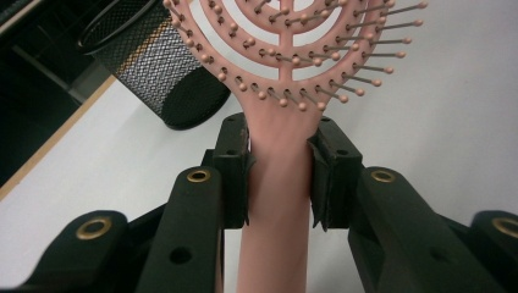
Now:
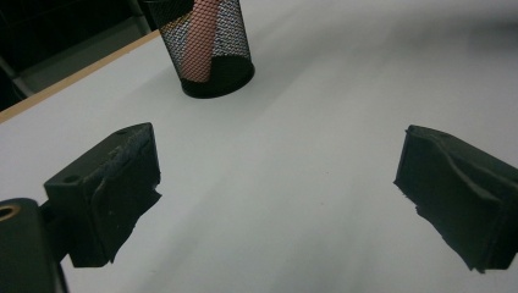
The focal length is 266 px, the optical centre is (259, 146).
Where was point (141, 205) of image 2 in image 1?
on the gripper
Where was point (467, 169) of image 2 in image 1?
on the gripper
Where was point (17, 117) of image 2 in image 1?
[47, 161]
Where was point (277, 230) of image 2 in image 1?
out of view
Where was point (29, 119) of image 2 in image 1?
[54, 162]
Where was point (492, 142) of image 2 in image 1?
out of view
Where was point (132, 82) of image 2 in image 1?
[130, 109]
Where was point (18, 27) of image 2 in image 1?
[65, 39]
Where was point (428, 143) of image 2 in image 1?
on the gripper
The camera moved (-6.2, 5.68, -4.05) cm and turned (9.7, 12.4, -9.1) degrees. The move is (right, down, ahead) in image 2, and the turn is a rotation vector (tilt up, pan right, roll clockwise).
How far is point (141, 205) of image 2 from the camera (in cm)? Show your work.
In image 1: it moves with the camera, so can't triangulate
Depth by eye ≈ 8.4 cm
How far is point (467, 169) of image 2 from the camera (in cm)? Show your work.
In image 1: it moves with the camera, so can't triangulate
Depth by eye ≈ 6.4 cm
